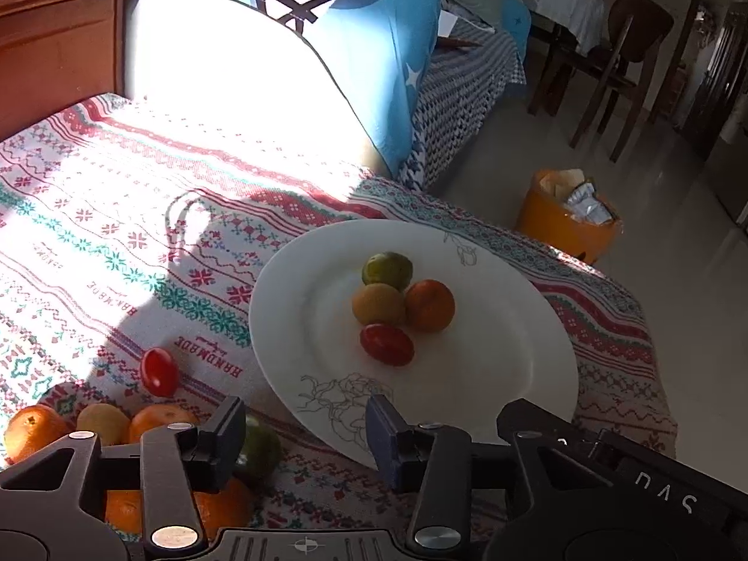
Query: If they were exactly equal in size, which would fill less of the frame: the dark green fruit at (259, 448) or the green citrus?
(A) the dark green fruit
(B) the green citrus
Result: (B) the green citrus
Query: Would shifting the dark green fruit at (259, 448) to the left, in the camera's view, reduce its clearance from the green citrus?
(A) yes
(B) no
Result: (B) no
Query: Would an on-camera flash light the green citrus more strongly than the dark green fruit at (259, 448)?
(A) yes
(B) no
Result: (B) no
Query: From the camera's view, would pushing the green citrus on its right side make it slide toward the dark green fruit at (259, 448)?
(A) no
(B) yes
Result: (B) yes
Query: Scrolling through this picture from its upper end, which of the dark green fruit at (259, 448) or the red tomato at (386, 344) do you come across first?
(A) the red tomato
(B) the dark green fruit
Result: (A) the red tomato
